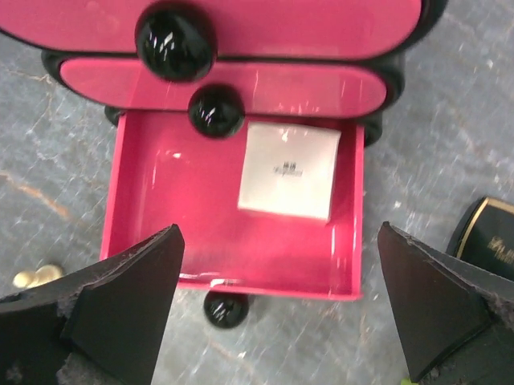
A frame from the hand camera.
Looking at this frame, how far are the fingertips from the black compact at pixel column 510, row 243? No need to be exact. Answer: 18 cm.
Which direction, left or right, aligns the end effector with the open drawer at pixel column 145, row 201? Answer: Left.
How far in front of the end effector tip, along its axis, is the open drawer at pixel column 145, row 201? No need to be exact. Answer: 8 cm.
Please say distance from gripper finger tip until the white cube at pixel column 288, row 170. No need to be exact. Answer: 7 cm.
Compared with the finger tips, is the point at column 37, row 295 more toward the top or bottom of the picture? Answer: Bottom.
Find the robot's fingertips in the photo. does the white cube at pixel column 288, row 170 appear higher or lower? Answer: Higher.
